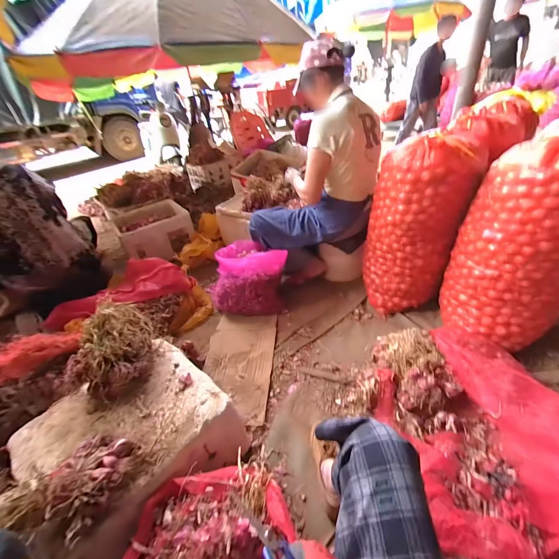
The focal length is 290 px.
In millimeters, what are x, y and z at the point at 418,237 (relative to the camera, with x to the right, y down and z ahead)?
(554, -169, 1141)

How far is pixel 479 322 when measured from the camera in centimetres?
109.7

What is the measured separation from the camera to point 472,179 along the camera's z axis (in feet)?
3.329

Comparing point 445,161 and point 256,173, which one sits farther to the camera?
point 256,173

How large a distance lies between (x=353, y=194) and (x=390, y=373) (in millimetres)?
774

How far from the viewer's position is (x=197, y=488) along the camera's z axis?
61.7 cm

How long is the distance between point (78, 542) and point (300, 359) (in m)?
0.814

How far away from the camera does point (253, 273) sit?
137.5cm

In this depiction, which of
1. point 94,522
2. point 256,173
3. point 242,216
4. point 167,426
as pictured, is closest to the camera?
point 94,522

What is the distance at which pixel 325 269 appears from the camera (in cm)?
166.1

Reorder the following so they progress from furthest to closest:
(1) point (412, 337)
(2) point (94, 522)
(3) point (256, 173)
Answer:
(3) point (256, 173), (1) point (412, 337), (2) point (94, 522)

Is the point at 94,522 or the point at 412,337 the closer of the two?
the point at 94,522

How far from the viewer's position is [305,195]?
4.252ft

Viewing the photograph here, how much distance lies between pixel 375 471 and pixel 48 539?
614mm

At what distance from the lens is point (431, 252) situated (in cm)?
117.7

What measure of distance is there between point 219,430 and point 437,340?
82.7 centimetres

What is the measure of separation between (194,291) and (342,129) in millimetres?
1004

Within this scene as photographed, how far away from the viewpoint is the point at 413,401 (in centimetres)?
94.5

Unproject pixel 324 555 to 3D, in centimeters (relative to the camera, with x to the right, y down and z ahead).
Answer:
(6.3, 38.8, 40.1)

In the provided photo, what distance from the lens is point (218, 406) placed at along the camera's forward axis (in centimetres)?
73.7

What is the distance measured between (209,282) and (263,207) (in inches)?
21.60

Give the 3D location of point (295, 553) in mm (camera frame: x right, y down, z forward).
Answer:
(24, 408, 426)

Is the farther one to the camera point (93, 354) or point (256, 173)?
point (256, 173)
